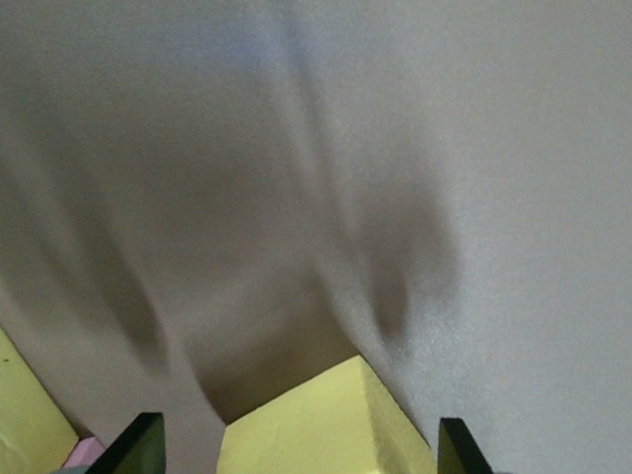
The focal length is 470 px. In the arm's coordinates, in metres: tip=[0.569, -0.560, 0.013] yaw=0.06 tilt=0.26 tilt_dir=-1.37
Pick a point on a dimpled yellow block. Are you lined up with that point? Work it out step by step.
Dimpled yellow block: at (326, 467)
Going straight down, the gripper lands at: (303, 405)
Gap right in the image ≈ 0.008 m
Gap up in the image ≈ 0.017 m, after correcting for the viewing angle (in raw pixels, the point is below the landing spot)
Image right, in the arm's axes = (cos(yaw), sin(yaw)) = (cos(0.06), sin(0.06)) = (0.998, 0.060)
Image up, in the arm's axes = (-sin(yaw), cos(yaw)) = (-0.060, 0.998)
Move = gap right * image right + gap up * image up = 0.008 * (0.998, 0.060) + 0.017 * (-0.060, 0.998) = (0.007, 0.017) m
Goal = tip + move = (0.569, -0.560) + (0.007, 0.017) = (0.576, -0.543) m
Distance to move = sqrt(0.007^2 + 0.017^2) = 0.018 m
Lined up (within 0.02 m)? 0.018 < 0.02, so yes
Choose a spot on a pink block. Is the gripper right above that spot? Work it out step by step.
Pink block: at (89, 449)
Going straight down, the gripper lands at: (303, 405)
Gap right in the image ≈ -0.085 m
Gap up in the image ≈ -0.014 m
Image right, in the arm's axes = (cos(yaw), sin(yaw)) = (cos(0.06), sin(0.06)) = (0.998, 0.060)
Image up, in the arm's axes = (-sin(yaw), cos(yaw)) = (-0.060, 0.998)
Move = gap right * image right + gap up * image up = -0.085 * (0.998, 0.060) + (-0.014) * (-0.060, 0.998) = (-0.084, -0.019) m
Goal = tip + move = (0.569, -0.560) + (-0.084, -0.019) = (0.485, -0.579) m
Distance to move = sqrt((-0.084)^2 + (-0.019)^2) = 0.086 m
Lined up (within 0.02 m)? 0.086 >= 0.02, so no
